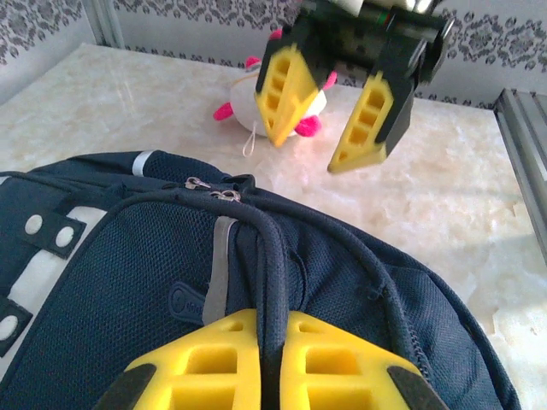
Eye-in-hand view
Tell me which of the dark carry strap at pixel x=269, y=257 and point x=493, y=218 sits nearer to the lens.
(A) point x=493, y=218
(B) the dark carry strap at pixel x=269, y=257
B
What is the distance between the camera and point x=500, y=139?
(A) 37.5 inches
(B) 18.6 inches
B
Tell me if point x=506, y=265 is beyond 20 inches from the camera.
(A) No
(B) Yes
A
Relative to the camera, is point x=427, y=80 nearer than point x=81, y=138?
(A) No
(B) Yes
B
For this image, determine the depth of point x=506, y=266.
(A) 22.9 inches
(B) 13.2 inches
B
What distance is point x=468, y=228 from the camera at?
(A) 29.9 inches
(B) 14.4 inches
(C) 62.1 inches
B
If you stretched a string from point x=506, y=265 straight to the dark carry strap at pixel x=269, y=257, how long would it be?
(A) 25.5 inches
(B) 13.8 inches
B
